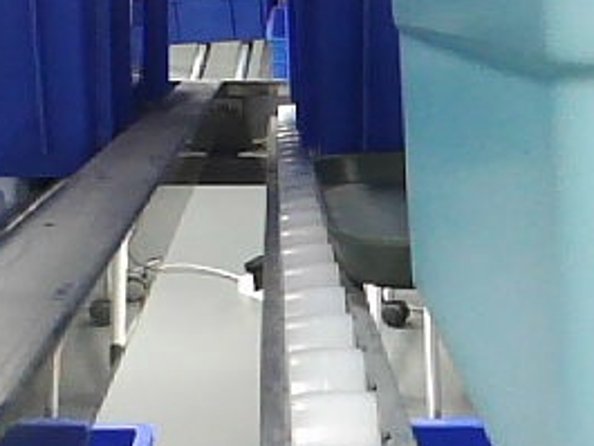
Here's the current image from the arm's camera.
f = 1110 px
Prompt: What's the range from the camera to the spot at pixel (124, 119)?
A. 28.1 inches B. 41.4 inches
Response: A

Prompt: Say the depth of the spot at pixel (34, 386).
A. 3.7 inches B. 6.9 inches C. 2.0 inches D. 12.8 inches
Response: D

Prompt: Looking at this photo, is the spot at pixel (50, 323) farther from the camera than the spot at pixel (474, 41)?
A. No B. Yes
Response: B

Prompt: how far between the spot at pixel (500, 326) and the spot at pixel (50, 323)
A. 6.8 inches B. 12.4 inches C. 22.6 inches
Response: A

Prompt: Depth of the spot at pixel (386, 276) minus depth of the spot at pixel (346, 370)?
A. 3.3 inches B. 6.7 inches
Response: A

Prompt: How far is the spot at pixel (34, 386) away from the spot at pixel (474, 41)?
A. 6.5 inches B. 3.5 inches
Response: A

